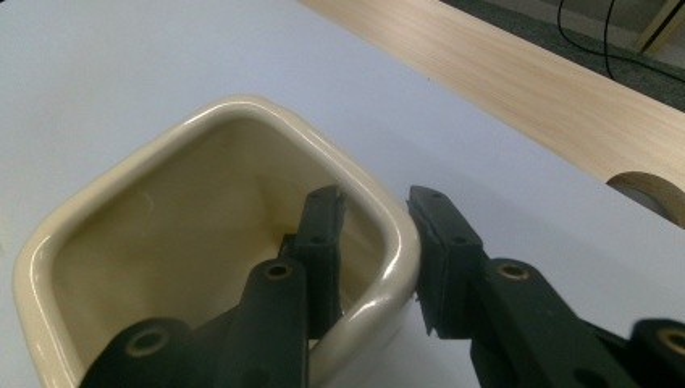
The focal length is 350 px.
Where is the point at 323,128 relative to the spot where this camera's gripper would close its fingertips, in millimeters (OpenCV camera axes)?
(-21, -50, 121)

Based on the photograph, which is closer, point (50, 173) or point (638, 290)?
point (638, 290)

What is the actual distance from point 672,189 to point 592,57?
3.842 ft

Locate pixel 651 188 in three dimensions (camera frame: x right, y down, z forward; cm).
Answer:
(19.2, -0.3, 21.6)

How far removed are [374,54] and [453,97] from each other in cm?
7.1

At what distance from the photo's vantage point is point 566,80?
26.2 cm

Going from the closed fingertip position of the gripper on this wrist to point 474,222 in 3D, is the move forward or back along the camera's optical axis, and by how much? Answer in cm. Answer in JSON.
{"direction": "forward", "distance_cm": 8.0}

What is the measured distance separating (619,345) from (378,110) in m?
0.195

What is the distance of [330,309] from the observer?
74 millimetres

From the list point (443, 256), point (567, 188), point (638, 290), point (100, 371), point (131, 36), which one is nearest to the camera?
point (100, 371)

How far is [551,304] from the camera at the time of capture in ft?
0.197

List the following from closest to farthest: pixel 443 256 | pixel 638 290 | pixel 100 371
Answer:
pixel 100 371 < pixel 443 256 < pixel 638 290

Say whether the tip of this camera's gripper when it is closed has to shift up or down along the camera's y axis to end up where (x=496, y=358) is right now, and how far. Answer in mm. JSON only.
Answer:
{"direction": "down", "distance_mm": 22}

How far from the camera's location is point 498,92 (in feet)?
0.863

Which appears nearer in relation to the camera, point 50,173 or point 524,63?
point 50,173

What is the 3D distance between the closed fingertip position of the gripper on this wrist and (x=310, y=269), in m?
0.042

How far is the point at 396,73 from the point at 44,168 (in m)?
0.254

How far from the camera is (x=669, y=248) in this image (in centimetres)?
17.6

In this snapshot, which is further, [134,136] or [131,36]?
[131,36]

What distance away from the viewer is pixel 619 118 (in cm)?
24.1

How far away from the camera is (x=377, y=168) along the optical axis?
8.45 inches

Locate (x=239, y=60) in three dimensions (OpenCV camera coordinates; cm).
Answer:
(-8.0, -10.4, 27.5)

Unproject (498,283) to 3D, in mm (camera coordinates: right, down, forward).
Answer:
(30, 17, 66)

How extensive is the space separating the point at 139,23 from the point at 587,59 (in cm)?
128.8

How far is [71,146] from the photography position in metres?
0.248

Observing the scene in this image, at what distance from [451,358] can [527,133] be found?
0.163m

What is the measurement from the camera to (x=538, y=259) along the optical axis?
0.180m
